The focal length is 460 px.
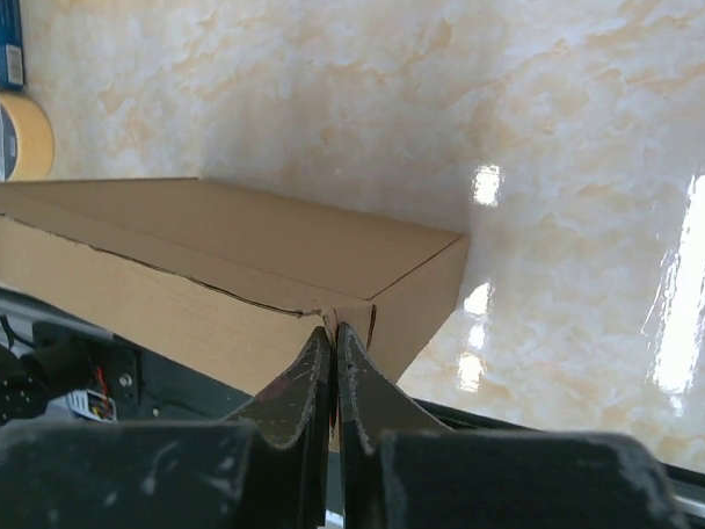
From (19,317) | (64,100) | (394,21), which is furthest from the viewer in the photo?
(19,317)

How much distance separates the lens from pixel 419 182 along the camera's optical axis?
1.125 ft

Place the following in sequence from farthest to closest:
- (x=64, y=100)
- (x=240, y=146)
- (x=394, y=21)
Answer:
1. (x=64, y=100)
2. (x=240, y=146)
3. (x=394, y=21)

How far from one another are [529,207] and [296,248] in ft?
0.56

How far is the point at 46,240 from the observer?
0.733ft

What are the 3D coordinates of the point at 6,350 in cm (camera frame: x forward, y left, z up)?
(47.0, 36.6, -9.1)

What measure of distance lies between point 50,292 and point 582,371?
1.102 ft

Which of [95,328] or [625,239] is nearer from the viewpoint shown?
[625,239]

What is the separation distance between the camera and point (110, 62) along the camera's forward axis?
460mm

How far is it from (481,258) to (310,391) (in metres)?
0.26

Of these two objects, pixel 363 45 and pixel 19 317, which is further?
pixel 19 317

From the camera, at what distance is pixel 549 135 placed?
30.0 cm

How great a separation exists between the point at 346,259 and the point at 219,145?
0.25 m

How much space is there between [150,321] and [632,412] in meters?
0.31

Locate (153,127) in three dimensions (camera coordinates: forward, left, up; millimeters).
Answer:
(450, 198, 137)

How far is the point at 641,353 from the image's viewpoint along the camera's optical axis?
0.30 metres

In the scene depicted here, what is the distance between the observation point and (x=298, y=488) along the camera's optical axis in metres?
0.05

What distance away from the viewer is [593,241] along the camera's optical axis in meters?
0.30

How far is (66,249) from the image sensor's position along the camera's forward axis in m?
0.22

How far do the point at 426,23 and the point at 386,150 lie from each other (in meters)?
0.09

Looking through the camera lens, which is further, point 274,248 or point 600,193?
point 600,193

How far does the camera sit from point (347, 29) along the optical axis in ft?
1.14

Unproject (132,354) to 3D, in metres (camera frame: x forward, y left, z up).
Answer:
(0.512, 0.251, -0.103)
